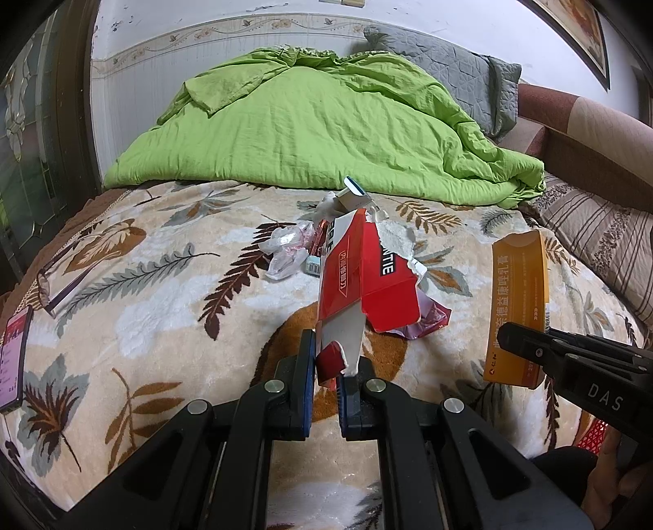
Q1. What's the range from the camera to the point at (139, 165) in millimetres?
A1. About 446 mm from the camera.

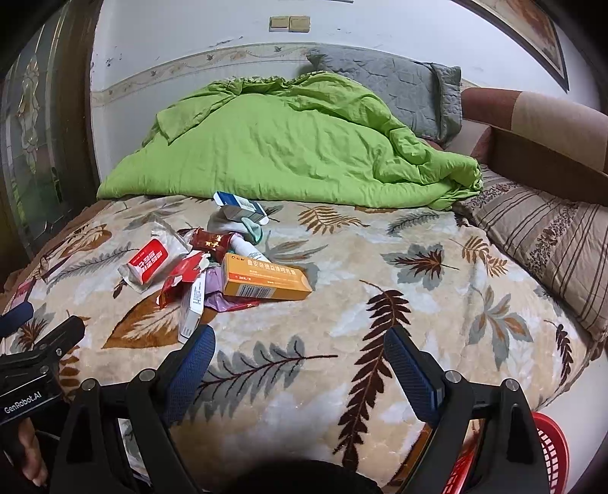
Q2. What's the range from the camera to the point at (431, 285) in millimetres?
A2. About 320 mm from the camera.

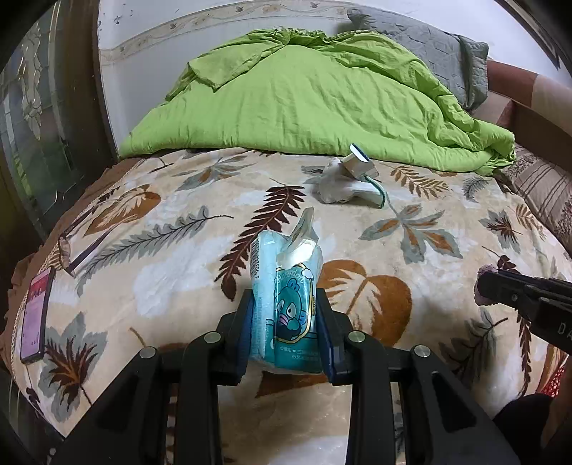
Q3. What's the range from the camera to the point at (165, 284) in millimetres?
A3. About 204 mm from the camera.

